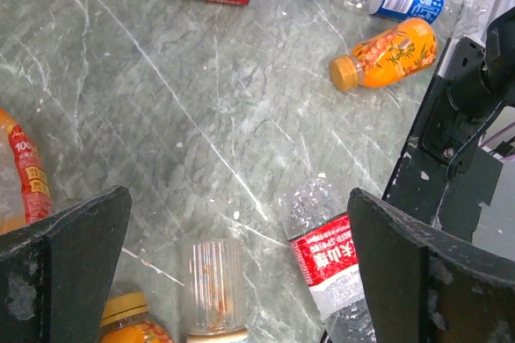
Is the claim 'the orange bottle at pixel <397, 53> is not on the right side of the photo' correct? no
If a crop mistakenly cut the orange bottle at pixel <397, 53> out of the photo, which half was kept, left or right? left
